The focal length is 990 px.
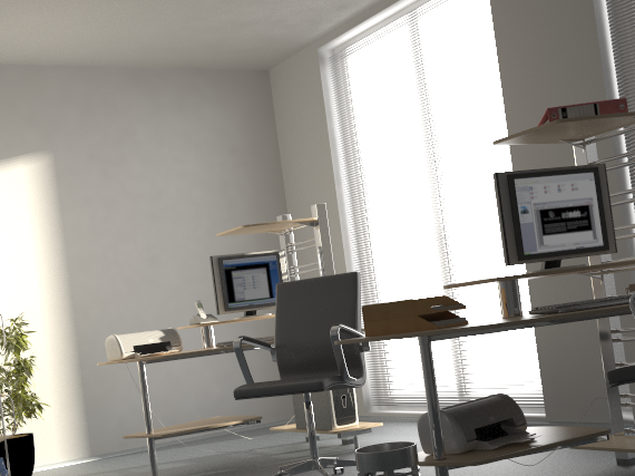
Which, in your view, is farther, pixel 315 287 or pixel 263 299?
pixel 263 299

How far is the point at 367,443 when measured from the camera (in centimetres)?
623

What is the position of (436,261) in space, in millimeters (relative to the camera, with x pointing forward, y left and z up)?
(7052, -847, -168)

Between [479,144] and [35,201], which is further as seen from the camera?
[35,201]

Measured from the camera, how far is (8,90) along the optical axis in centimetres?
739

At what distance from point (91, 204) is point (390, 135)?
2330mm

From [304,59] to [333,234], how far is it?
1435mm

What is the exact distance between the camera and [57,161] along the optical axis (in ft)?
24.6

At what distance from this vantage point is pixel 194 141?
26.6ft

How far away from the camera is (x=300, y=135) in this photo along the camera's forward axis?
8190 millimetres

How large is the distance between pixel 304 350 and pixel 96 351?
279 centimetres

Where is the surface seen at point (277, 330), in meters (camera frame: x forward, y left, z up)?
(5.28, 0.21, -0.50)

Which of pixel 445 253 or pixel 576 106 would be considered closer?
pixel 576 106

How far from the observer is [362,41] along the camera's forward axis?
24.4ft

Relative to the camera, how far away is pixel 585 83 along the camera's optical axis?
18.1 feet

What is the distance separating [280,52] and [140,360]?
333 cm

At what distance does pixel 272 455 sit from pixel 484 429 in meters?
2.83

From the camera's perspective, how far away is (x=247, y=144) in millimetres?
8349

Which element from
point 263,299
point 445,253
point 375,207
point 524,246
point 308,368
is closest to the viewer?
point 524,246

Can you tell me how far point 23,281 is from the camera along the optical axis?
724 centimetres

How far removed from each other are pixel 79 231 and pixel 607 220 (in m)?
4.55

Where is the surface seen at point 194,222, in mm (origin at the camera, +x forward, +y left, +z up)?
(8000, 993, 123)

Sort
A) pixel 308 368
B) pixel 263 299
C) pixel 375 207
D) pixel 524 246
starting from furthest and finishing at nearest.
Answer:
pixel 375 207 > pixel 263 299 > pixel 308 368 > pixel 524 246
